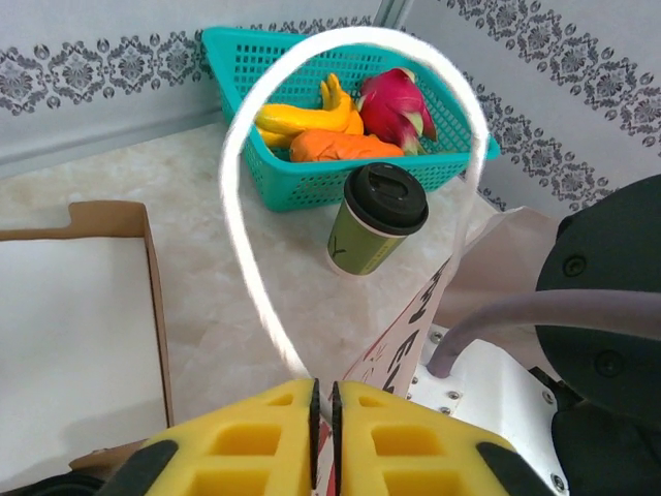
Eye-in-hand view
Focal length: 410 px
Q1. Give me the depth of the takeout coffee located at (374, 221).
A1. about 379 millimeters

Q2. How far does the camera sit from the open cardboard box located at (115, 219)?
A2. about 374 millimeters

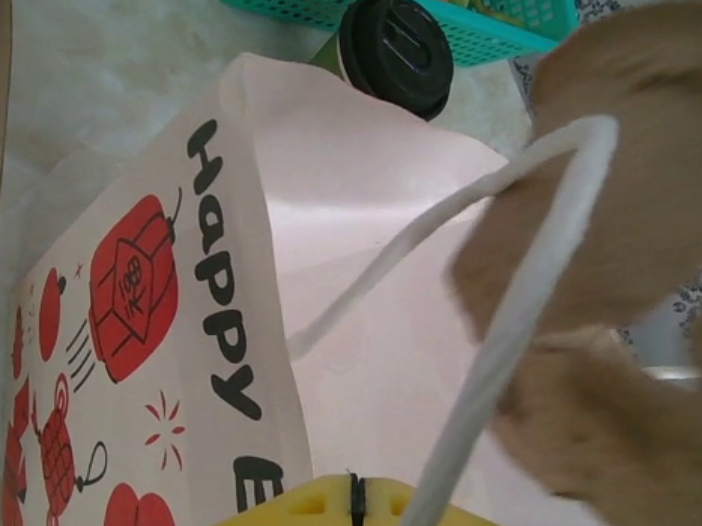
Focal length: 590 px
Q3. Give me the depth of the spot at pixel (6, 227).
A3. about 333 millimeters

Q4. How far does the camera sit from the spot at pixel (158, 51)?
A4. about 412 millimeters

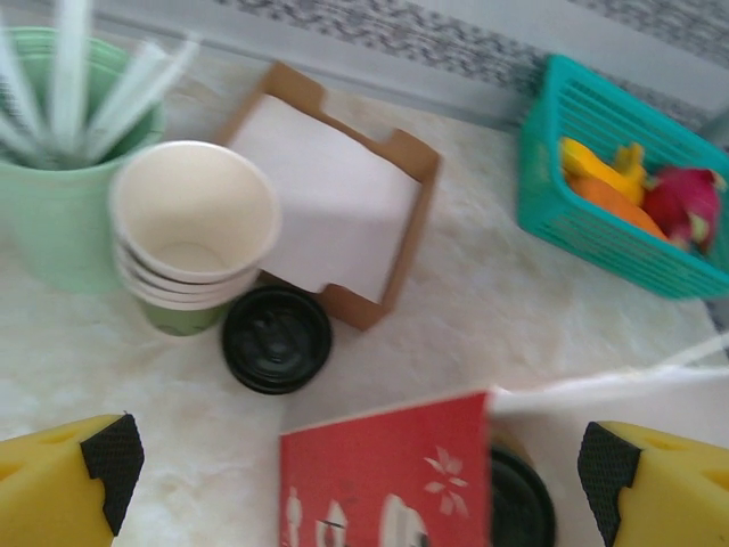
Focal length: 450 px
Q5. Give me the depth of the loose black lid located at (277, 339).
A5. about 375 millimeters

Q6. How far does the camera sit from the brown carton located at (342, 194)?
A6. about 475 millimeters

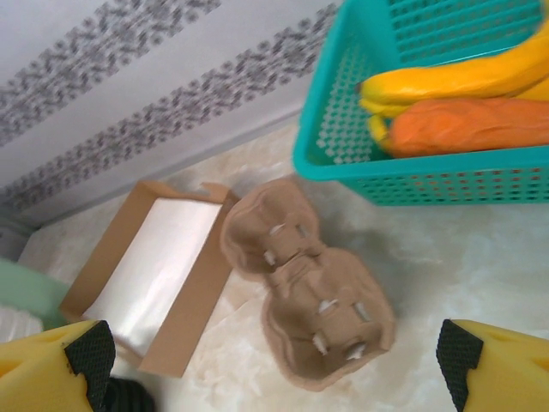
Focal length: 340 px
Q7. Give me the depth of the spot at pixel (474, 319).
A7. about 251 millimeters

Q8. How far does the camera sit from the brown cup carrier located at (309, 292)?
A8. about 313 millimeters

